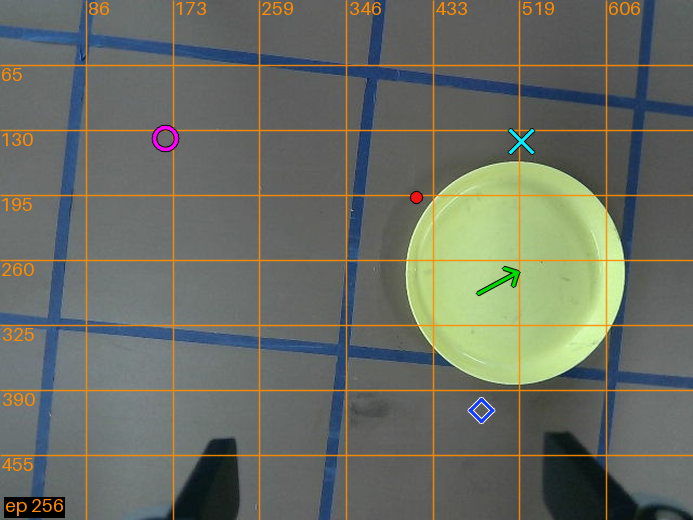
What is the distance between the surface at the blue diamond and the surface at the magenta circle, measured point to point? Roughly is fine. Looks like 35 cm.
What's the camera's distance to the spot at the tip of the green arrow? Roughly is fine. Its depth is about 43 cm.
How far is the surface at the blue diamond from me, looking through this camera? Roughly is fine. 43 cm or so.
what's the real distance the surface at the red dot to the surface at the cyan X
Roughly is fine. I'd say 10 cm.
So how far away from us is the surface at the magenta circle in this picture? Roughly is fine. Approximately 42 cm.
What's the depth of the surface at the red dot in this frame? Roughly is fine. 43 cm, roughly.
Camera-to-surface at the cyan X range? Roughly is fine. 43 cm, roughly.
